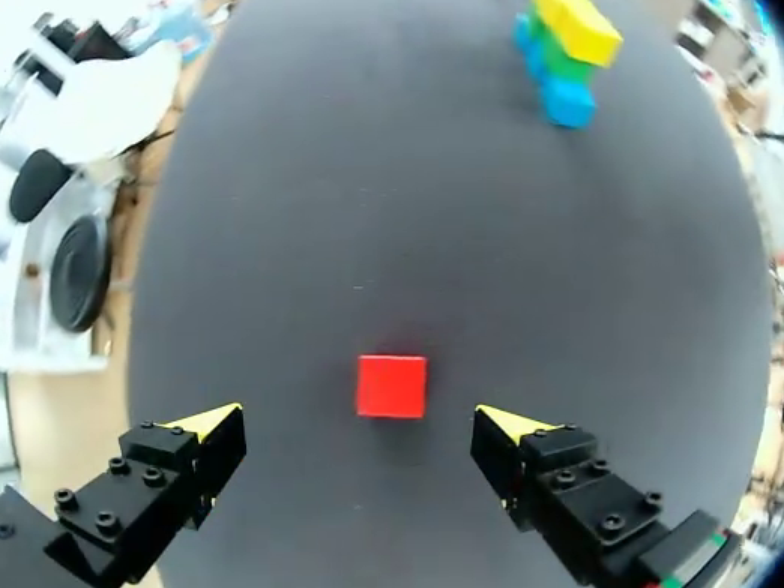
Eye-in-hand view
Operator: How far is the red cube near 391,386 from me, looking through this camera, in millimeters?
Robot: 149 millimeters
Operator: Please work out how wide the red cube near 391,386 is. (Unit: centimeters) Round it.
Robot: 3 centimeters
